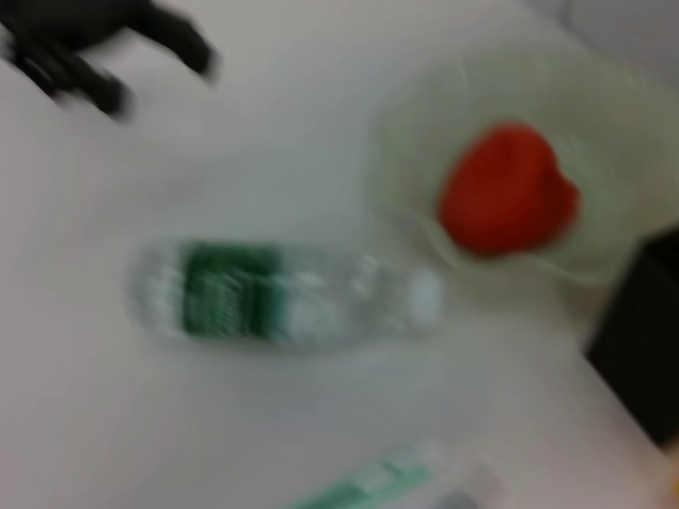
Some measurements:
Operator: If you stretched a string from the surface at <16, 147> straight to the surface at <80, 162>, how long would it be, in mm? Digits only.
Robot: 63
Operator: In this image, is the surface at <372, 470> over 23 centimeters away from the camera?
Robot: yes
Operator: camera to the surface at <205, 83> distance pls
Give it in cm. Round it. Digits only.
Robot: 58
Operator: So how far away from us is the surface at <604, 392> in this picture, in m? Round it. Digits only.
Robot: 0.37
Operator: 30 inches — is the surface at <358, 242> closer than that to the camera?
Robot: yes
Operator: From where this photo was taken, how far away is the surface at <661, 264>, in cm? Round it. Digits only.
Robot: 31
